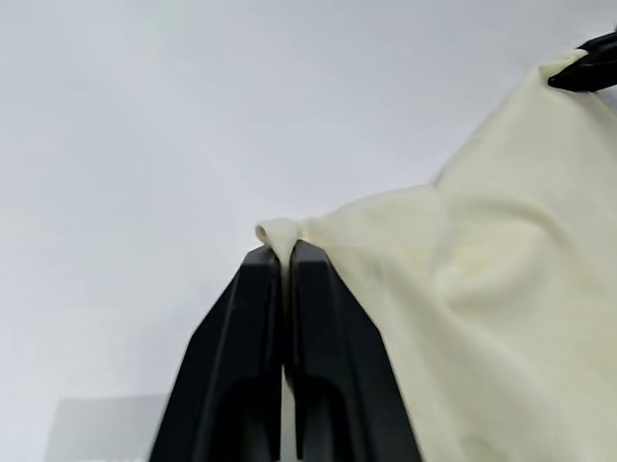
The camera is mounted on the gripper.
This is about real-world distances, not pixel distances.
| distance from point (429, 224) to point (389, 289) | 40 mm |
| farther one between point (355, 276) and point (429, 224) | point (429, 224) |
| sensor-to-point (396, 314) distance | 102 mm |
| depth order point (359, 244) vs point (528, 214) - farther | point (528, 214) |
| distance point (538, 101) to point (355, 276) | 208 mm |
| direct distance point (528, 214)–point (396, 314) | 106 mm |
